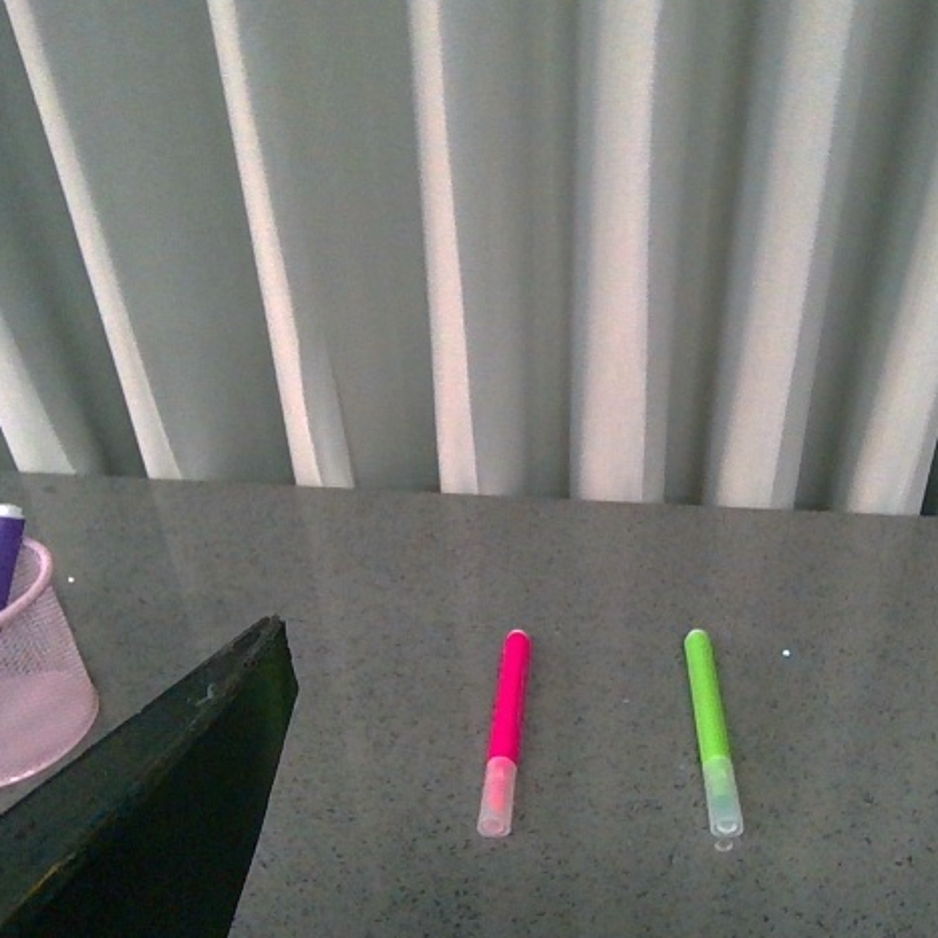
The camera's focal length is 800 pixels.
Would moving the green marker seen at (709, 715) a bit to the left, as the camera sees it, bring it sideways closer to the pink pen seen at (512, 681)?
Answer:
yes
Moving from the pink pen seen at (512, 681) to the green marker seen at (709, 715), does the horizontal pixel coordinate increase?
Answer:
yes
